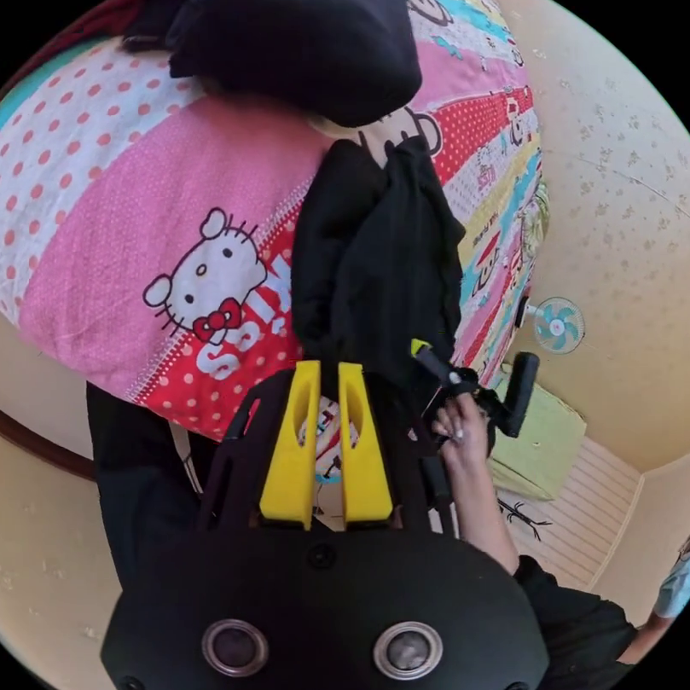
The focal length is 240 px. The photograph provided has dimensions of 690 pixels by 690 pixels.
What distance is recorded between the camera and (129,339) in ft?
0.436

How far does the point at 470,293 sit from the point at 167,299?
0.665 meters

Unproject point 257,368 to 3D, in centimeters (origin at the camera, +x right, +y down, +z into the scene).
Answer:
(-8.2, 2.2, 21.6)

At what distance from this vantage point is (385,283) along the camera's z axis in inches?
10.17

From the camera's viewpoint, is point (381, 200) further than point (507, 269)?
No

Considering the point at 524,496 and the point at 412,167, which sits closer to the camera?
the point at 412,167

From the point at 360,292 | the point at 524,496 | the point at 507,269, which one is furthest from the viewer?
the point at 524,496

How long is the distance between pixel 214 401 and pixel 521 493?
2878mm

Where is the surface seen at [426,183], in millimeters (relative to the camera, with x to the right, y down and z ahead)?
(99, -196, 249)

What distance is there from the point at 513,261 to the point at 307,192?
1085 millimetres

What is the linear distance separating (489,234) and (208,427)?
0.734 metres

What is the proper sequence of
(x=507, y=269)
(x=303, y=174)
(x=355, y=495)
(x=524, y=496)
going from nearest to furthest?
(x=355, y=495), (x=303, y=174), (x=507, y=269), (x=524, y=496)

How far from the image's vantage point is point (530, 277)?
1.371 m

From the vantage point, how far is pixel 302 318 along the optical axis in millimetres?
218

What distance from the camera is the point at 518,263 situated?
3.219 feet

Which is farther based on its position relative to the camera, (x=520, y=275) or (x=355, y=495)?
(x=520, y=275)

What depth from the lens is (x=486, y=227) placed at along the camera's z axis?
1.707 feet

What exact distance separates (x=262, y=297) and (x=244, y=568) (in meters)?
0.192

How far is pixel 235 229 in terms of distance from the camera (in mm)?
160

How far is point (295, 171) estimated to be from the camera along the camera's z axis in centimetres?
17.6

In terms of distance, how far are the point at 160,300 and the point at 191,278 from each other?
0.028 metres

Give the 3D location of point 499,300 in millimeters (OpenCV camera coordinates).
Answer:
(639, -195, 884)

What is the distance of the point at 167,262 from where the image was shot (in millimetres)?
134
